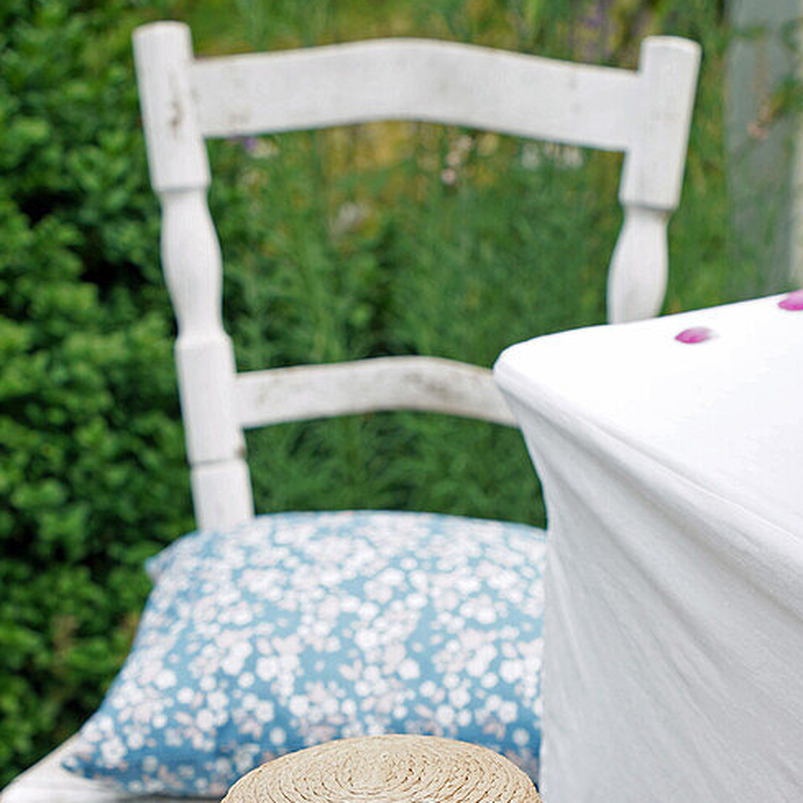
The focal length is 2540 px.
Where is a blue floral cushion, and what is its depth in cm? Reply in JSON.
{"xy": [325, 646], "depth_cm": 178.8}
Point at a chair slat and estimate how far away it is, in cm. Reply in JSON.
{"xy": [421, 91], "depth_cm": 214.8}
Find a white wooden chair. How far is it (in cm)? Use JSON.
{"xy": [350, 383], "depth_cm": 220.3}
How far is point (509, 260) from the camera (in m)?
2.483
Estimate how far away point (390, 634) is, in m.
1.798
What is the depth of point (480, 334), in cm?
243.8
